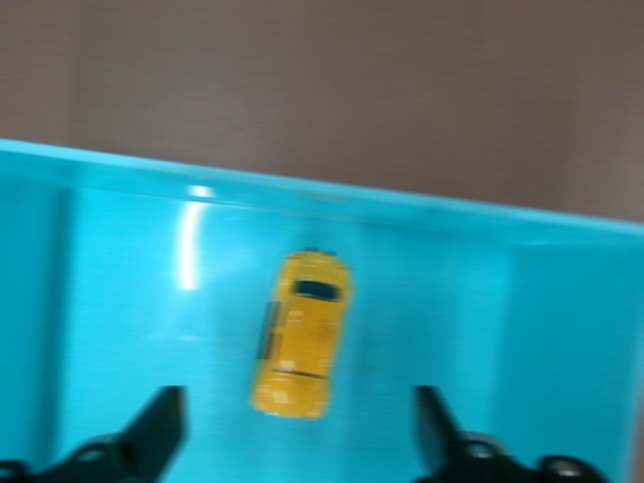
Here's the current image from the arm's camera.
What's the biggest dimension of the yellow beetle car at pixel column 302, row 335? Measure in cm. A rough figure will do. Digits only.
9

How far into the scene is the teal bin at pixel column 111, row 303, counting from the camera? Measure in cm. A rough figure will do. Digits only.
24

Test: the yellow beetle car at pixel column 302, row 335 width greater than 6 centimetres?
No.

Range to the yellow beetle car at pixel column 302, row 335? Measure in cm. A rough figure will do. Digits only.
21

